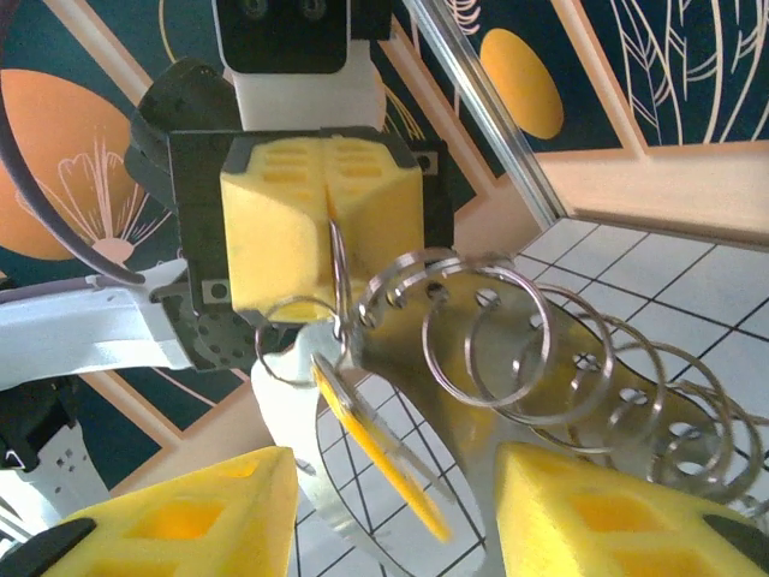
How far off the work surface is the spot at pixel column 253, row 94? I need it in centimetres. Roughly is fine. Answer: 38 cm
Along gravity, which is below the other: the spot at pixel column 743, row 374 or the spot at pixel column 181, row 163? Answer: The spot at pixel column 743, row 374
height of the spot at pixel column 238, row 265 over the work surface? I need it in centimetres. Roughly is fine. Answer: 35 cm
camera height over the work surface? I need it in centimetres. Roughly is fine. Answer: 36 cm
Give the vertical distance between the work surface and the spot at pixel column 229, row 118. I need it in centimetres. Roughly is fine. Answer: 39 cm
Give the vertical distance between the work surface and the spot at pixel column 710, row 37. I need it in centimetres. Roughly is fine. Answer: 22 cm
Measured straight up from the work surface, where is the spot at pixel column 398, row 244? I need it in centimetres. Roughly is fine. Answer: 33 cm
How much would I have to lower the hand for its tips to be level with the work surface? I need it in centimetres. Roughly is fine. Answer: 30 cm
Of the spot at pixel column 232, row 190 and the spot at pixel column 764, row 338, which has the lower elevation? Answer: The spot at pixel column 764, row 338
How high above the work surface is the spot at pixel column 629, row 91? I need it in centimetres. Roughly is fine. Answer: 19 cm
